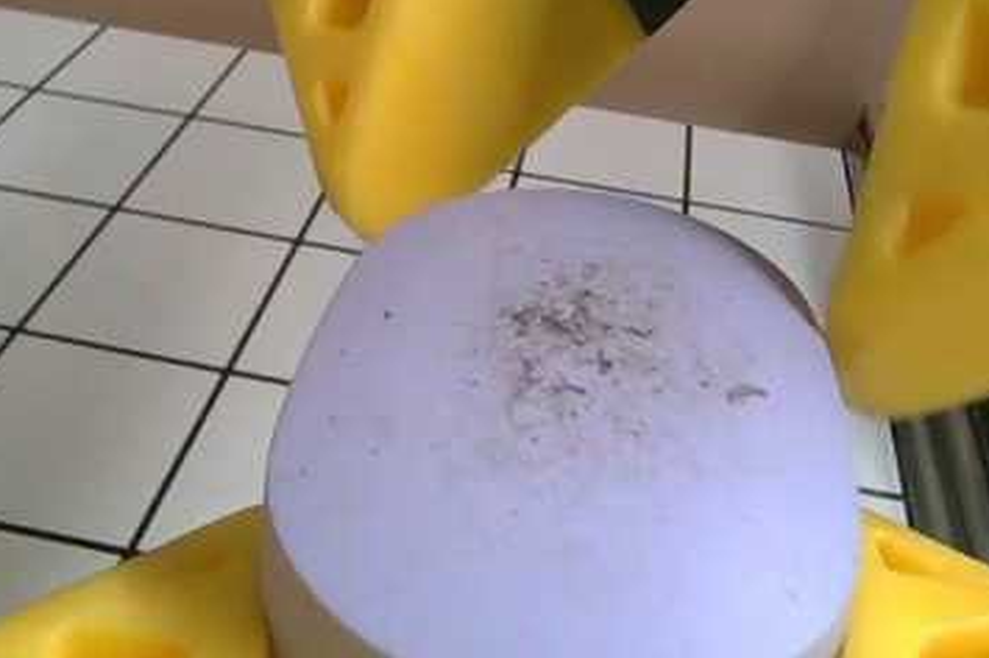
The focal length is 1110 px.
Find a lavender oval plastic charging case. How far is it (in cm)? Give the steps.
Pixel: (564, 506)
Opposite edges: (268, 514), (859, 514)
Span in pixels = 859 − 268 = 591 px
Actual span ≈ 3.6 cm
Depth = focal length × actual span ÷ span in pixels = 1110 × 3.6 ÷ 591 = 6.8 cm
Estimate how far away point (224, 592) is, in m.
0.07
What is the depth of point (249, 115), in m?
0.67
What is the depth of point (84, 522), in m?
0.42
